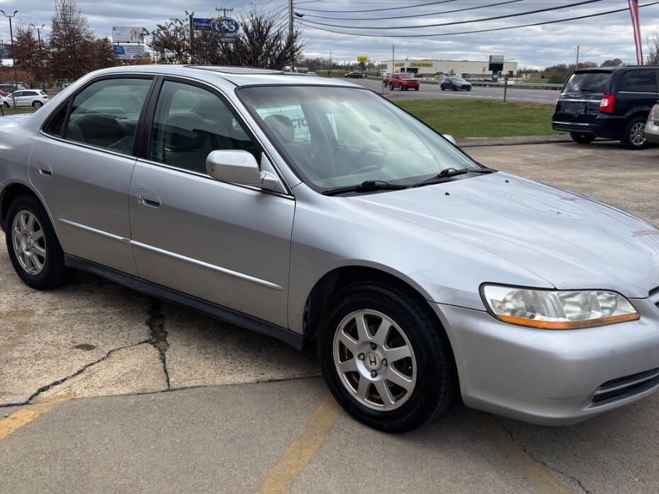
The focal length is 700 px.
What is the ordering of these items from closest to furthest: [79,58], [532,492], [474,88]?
[532,492] → [79,58] → [474,88]

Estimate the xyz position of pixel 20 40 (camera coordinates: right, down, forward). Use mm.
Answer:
(-30871, -20720, 70499)

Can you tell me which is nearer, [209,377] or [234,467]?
[234,467]

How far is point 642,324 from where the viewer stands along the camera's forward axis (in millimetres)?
2857

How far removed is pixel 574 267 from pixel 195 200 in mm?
1973

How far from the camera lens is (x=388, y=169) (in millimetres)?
3853

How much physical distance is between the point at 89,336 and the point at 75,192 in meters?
0.91

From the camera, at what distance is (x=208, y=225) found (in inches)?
146

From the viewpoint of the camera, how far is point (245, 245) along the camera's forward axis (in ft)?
11.7

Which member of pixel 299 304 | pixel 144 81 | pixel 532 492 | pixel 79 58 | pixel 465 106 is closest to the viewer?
pixel 532 492

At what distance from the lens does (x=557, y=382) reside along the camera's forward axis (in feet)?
8.88

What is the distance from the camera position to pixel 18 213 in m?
5.02

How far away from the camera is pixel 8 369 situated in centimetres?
384

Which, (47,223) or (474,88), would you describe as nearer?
(47,223)

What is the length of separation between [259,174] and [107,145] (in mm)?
1419

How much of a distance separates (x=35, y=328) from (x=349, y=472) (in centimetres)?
246

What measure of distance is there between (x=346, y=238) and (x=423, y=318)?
20.7 inches

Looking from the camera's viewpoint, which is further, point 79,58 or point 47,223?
point 79,58

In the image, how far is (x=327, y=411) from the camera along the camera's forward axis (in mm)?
3455

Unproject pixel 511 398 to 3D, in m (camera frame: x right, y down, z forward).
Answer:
(0.73, 0.61, 2.82)

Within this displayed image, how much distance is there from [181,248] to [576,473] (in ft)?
7.48

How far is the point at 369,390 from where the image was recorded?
3.23 meters

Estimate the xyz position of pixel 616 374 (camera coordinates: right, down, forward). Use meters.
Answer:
(1.13, 0.50, 2.76)
